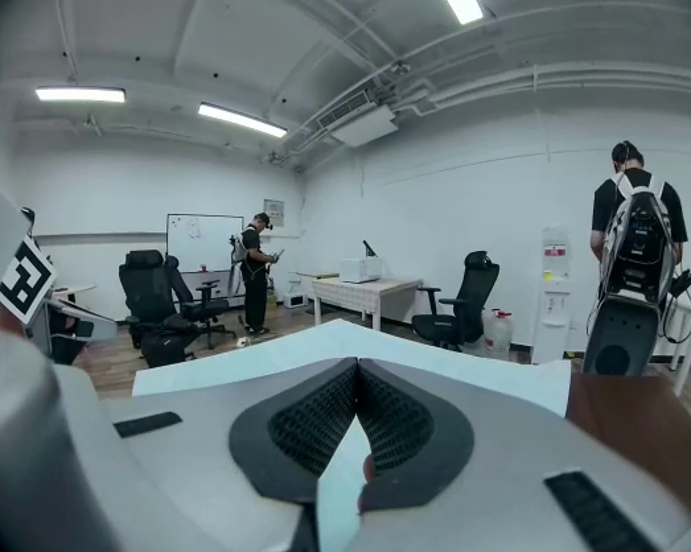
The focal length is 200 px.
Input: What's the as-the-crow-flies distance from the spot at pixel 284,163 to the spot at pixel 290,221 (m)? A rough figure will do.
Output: 1.27 metres
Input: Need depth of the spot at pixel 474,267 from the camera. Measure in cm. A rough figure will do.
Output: 165 centimetres
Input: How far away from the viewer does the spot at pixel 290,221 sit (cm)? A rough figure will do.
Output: 426 centimetres
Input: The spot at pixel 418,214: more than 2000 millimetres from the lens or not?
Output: Yes
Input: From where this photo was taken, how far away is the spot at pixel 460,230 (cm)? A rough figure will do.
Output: 210 centimetres
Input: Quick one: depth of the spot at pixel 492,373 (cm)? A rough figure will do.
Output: 43 centimetres
